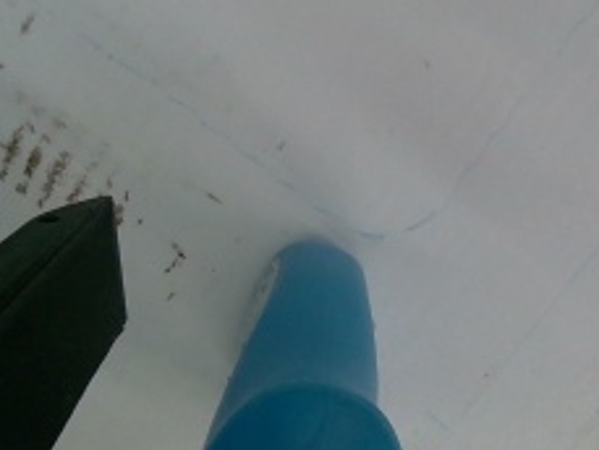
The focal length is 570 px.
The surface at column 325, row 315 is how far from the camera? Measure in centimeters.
Estimated at 17.5 centimeters.
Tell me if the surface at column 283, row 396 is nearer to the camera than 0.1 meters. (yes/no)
No
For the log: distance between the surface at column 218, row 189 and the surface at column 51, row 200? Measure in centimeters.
Straight line: 7.8 centimeters.
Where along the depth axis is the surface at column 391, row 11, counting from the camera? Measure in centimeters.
24.5 centimeters from the camera.
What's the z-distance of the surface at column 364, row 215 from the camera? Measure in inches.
Close to 10.4 inches.
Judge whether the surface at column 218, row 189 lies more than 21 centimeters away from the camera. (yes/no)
Yes
